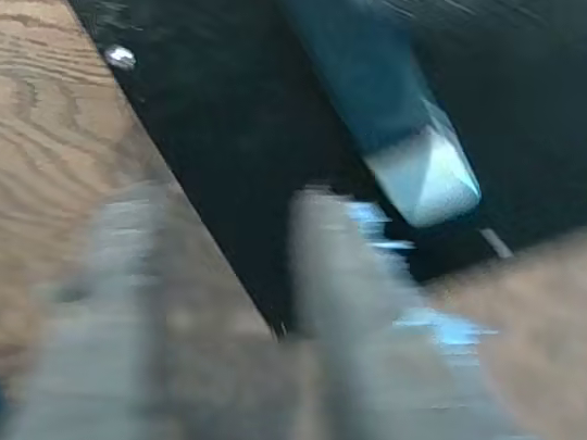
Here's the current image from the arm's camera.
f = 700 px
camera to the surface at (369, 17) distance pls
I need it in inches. It's roughly 8.9 in from the lens.
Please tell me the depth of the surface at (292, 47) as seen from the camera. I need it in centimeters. Roughly 24.0 cm from the viewpoint.
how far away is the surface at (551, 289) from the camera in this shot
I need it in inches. That's 17.3 in.
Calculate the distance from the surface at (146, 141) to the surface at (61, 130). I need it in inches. My estimate is 2.2 in.
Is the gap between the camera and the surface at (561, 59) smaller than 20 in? Yes
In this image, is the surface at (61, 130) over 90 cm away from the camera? No
